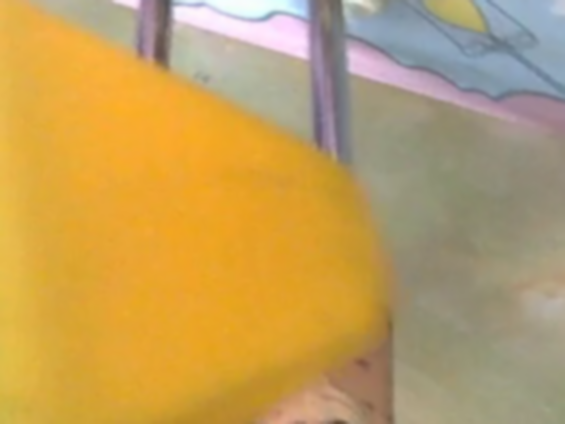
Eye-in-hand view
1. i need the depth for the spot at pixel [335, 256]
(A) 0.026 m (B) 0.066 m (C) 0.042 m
B
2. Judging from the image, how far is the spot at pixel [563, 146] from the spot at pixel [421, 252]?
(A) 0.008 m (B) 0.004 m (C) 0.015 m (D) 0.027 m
D
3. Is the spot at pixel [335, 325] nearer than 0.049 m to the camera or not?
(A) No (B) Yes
A
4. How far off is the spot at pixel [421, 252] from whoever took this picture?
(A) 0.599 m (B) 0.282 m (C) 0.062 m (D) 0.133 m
D
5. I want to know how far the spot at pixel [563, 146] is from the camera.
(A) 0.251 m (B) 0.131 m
B
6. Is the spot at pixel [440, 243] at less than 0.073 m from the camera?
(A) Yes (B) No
B
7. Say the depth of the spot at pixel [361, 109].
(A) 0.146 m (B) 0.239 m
A
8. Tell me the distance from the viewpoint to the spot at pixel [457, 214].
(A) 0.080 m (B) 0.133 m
B
